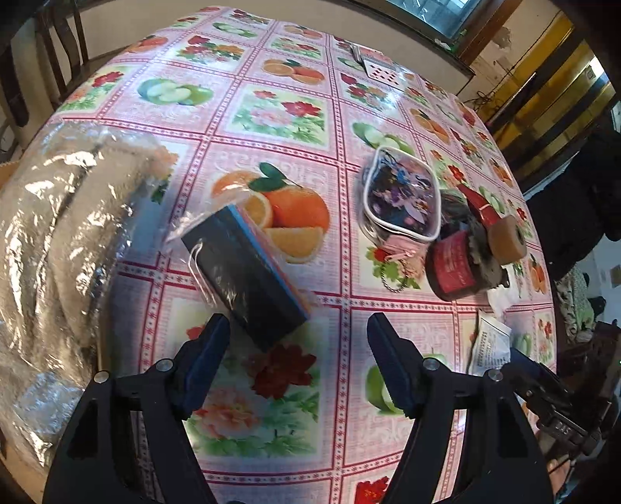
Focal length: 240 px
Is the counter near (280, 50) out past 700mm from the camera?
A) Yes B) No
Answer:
B
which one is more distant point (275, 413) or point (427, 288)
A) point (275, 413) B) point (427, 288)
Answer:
B
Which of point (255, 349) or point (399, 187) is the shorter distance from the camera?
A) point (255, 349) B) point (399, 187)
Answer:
A
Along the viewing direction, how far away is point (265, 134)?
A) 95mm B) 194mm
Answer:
B
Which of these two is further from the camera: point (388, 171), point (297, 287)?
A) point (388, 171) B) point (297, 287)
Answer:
A
